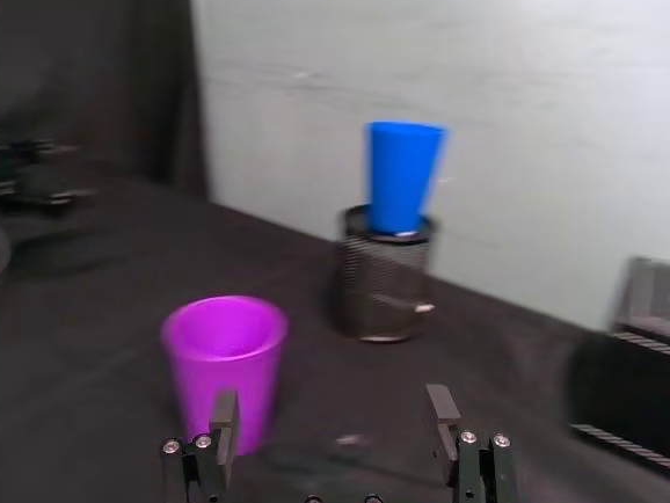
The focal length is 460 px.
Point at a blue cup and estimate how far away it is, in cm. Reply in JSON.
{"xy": [403, 147], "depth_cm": 33.9}
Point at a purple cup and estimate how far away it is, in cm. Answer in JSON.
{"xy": [223, 341], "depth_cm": 29.8}
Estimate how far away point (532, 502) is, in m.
0.26
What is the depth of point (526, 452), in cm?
29.1
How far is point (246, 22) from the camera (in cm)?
92.7
